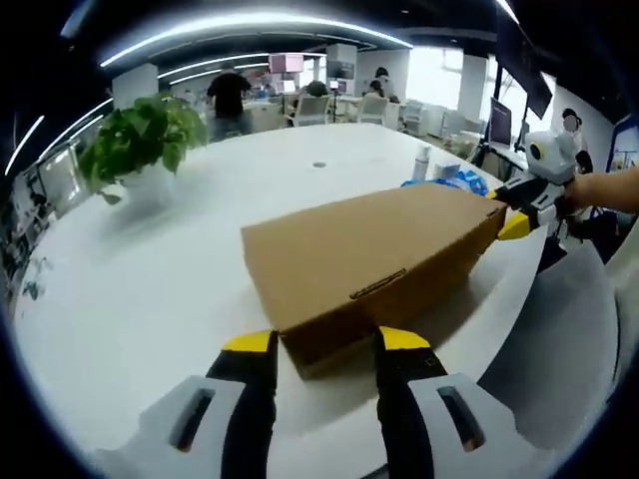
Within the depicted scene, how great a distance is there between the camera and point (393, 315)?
0.412 ft

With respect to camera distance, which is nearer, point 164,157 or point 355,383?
point 355,383

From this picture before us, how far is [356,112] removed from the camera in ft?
8.721

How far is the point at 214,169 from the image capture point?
0.588 m

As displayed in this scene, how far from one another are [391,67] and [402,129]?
89.14 inches

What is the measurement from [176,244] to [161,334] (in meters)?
0.183

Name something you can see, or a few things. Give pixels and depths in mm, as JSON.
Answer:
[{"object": "plain brown cardboard shoe box", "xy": [364, 261], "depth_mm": 127}]

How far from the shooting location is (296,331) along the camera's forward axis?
9.2 cm

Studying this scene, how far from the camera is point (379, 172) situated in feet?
1.860

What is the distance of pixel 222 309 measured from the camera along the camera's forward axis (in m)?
0.235

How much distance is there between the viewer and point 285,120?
2.562 metres

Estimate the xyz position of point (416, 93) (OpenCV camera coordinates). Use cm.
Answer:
(230.9, -372.0, 414.6)

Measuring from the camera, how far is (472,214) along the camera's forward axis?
6.93 inches

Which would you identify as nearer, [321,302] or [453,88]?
[321,302]

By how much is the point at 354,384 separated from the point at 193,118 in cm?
64.5

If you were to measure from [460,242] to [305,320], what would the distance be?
0.436 ft

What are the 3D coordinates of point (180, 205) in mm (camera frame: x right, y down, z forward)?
(-364, -80, 426)

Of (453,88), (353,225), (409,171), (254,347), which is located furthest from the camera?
(453,88)
